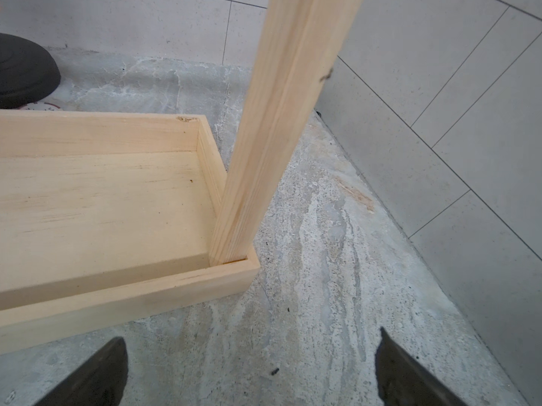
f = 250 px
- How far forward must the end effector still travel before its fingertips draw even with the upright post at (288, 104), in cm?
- approx. 2.8 cm
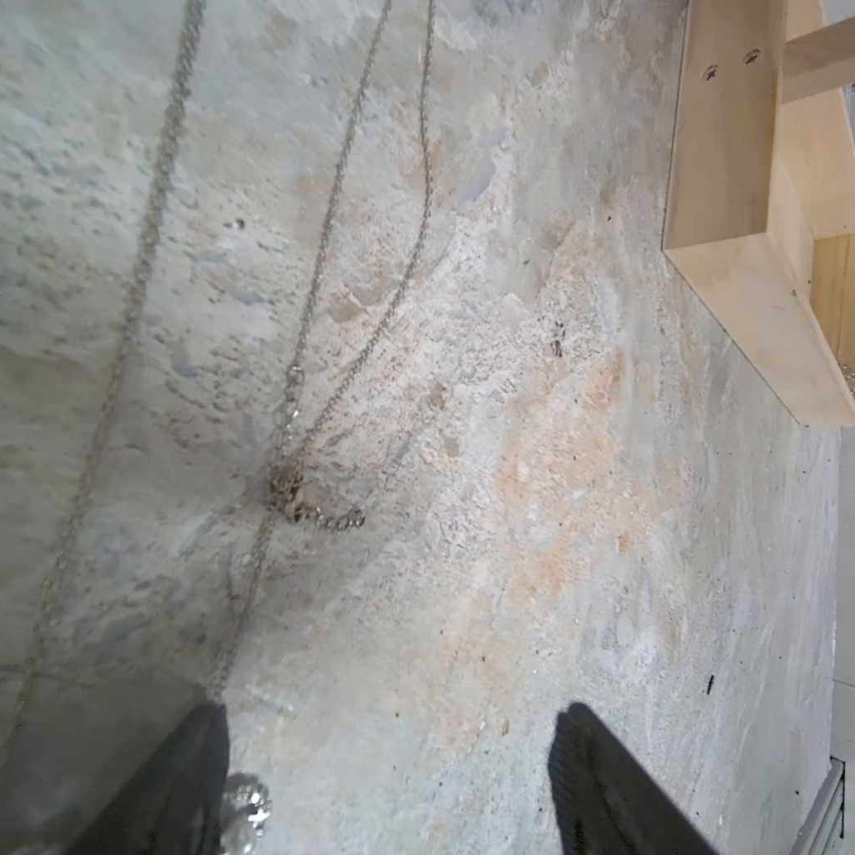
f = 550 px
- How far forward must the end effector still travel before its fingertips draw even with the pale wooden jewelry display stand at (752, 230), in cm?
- approx. 16.3 cm
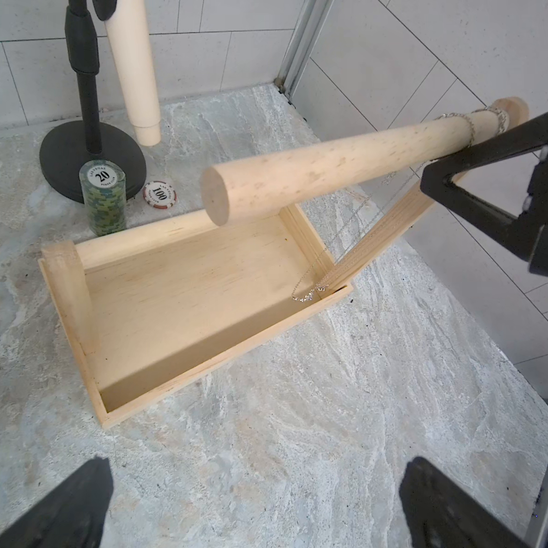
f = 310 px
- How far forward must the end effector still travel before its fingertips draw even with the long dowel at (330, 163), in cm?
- approx. 7.5 cm
